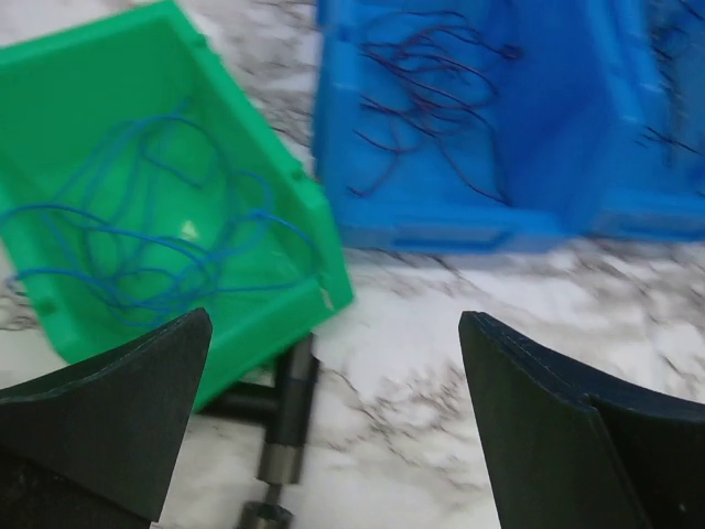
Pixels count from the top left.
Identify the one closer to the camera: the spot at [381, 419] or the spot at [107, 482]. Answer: spot at [107, 482]
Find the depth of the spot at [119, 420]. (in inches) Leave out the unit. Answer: 3.6
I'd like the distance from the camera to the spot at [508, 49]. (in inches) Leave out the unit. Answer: 11.6
